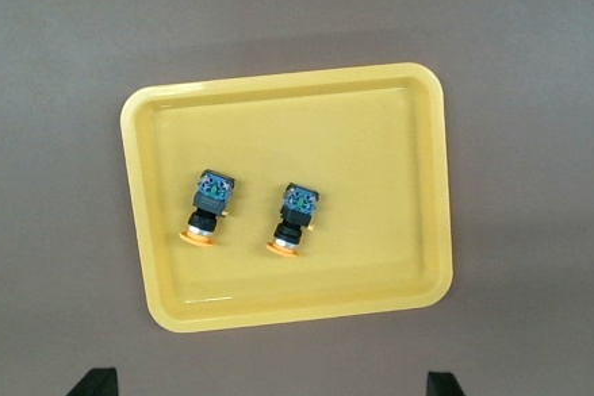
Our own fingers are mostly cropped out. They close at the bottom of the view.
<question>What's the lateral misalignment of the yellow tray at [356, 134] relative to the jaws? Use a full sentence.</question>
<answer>The side-to-side move that centers the gripper on the yellow tray at [356, 134] is 6.2 cm right.</answer>
